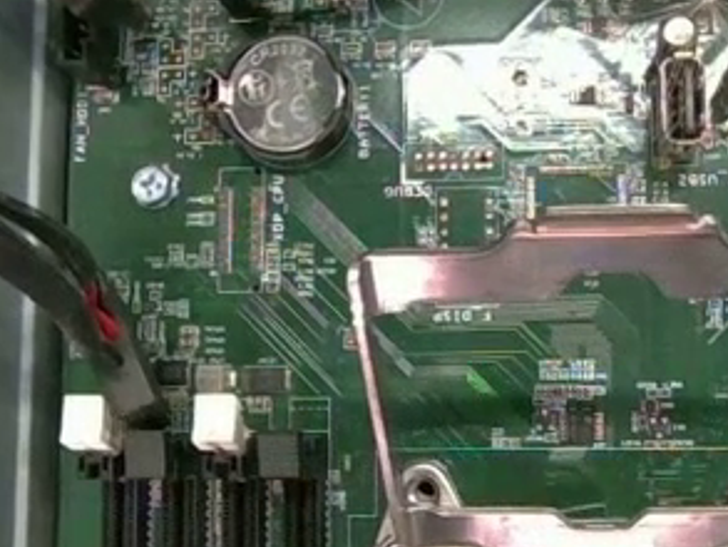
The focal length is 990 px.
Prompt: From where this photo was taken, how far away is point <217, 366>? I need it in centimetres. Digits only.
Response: 16.9

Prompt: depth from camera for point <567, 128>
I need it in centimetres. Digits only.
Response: 16.4

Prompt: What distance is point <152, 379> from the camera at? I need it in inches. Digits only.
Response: 6.1

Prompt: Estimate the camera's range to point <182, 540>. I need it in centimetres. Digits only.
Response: 16.4

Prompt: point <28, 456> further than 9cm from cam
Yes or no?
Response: yes

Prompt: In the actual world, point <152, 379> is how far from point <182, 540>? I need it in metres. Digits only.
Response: 0.029

